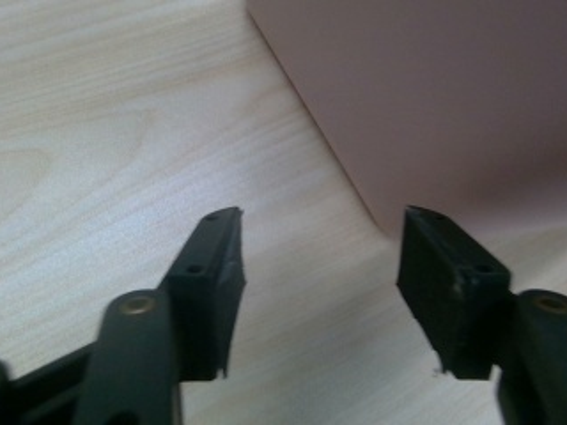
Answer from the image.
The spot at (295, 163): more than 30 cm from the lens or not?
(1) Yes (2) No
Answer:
2
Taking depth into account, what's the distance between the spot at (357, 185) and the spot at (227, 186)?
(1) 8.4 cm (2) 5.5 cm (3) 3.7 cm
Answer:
2
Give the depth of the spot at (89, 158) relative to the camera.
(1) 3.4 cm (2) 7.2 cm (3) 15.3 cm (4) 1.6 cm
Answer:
3
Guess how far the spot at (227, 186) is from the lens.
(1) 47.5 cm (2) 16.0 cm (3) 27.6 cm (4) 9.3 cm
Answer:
2
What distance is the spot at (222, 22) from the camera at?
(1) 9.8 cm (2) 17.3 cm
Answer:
2
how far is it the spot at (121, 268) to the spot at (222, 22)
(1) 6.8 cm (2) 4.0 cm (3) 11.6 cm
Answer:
3
